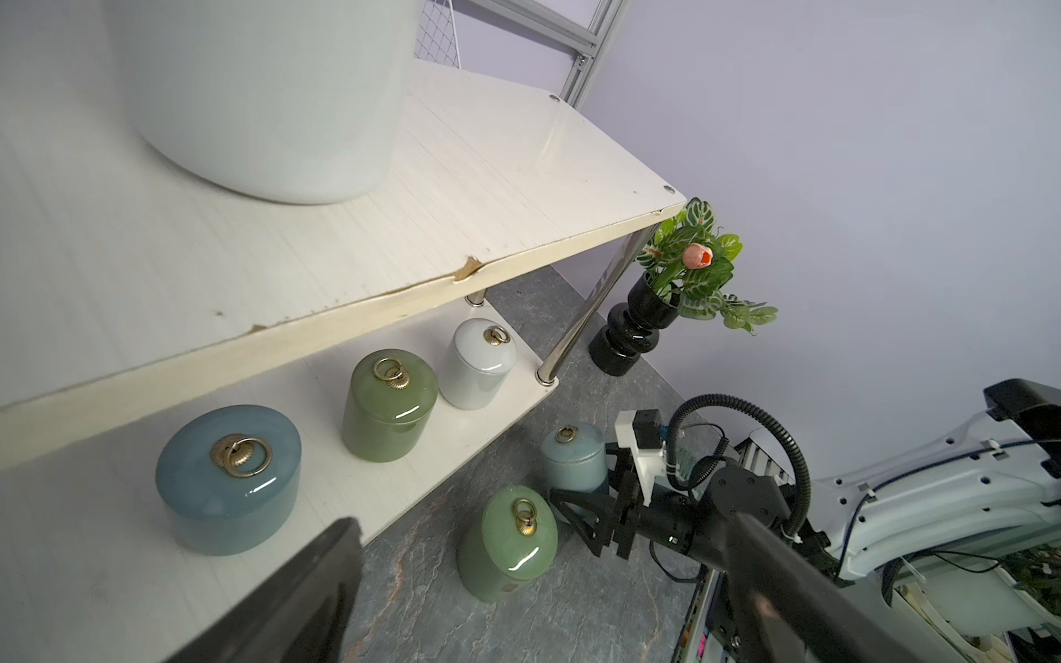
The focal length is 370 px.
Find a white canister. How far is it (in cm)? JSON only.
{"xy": [481, 357], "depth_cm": 39.1}
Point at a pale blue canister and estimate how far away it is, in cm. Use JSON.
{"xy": [226, 471], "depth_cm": 23.1}
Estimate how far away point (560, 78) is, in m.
0.755
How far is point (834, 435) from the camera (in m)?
0.691
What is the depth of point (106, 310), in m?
0.077
